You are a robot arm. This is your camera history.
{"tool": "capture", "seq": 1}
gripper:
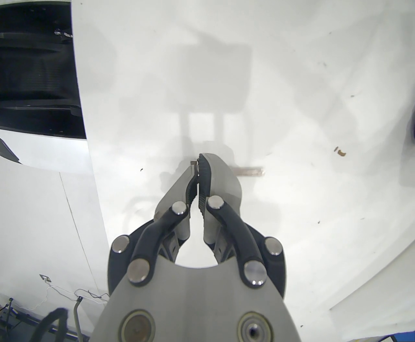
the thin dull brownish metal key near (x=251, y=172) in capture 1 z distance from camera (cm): 13.6
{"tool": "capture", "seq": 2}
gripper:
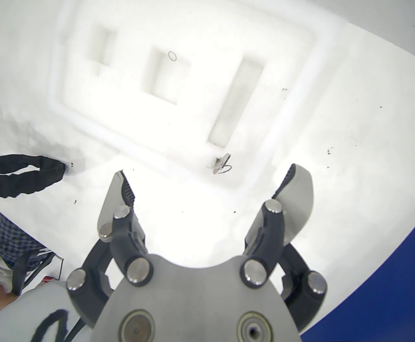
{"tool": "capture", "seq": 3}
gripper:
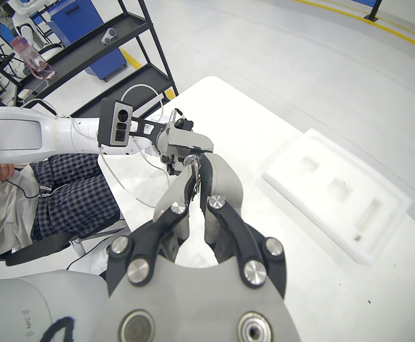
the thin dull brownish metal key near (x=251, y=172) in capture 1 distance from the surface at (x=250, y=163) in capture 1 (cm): 1.0
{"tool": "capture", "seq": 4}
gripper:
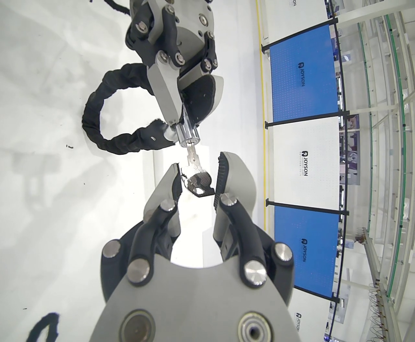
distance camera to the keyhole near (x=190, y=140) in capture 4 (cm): 14.2
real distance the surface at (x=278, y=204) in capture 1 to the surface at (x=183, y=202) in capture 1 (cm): 11.1
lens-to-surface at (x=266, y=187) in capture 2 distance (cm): 21.1
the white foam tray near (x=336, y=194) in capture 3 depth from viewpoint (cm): 36.7
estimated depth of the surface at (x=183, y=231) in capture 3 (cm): 8.6
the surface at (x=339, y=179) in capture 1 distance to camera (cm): 13.4
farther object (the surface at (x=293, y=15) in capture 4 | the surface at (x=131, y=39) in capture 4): surface at (x=293, y=15) in capture 4
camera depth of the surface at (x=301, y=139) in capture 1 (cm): 12.0
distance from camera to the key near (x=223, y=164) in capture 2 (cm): 18.3
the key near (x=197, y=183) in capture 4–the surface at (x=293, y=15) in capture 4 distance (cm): 436.2
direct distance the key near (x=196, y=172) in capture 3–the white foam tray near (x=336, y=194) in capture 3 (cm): 42.9
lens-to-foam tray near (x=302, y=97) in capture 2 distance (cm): 14.5
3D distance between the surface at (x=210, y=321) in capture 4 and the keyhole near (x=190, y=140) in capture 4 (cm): 12.0
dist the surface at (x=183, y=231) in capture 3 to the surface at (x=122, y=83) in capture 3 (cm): 139.3
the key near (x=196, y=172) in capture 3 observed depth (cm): 11.9
